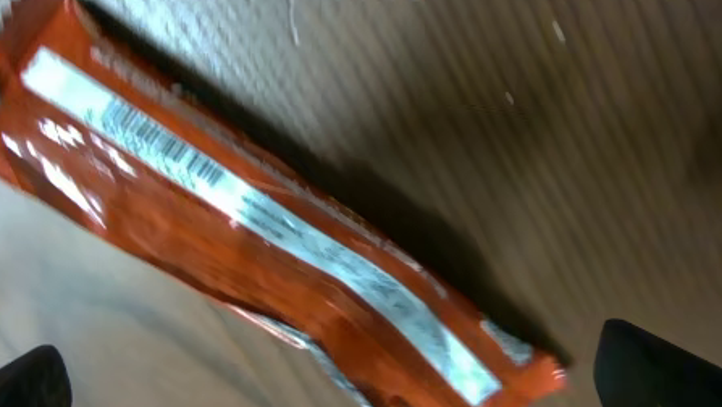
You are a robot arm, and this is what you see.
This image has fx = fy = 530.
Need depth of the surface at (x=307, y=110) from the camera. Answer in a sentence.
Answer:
The surface at (x=307, y=110) sits about 13.5 centimeters away.
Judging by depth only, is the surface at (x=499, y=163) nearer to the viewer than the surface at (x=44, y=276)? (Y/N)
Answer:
Y.
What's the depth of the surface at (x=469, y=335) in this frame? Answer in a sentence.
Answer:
Its depth is about 14.4 centimeters.
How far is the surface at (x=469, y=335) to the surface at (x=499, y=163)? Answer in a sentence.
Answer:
That's roughly 4.6 centimeters.
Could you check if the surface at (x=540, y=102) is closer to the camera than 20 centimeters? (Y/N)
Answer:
Y.
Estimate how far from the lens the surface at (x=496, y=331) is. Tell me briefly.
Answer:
Somewhere near 14.9 centimeters.
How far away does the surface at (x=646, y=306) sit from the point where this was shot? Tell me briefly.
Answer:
Around 15.2 centimeters.
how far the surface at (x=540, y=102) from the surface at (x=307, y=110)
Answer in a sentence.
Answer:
The distance is about 5.7 centimeters.
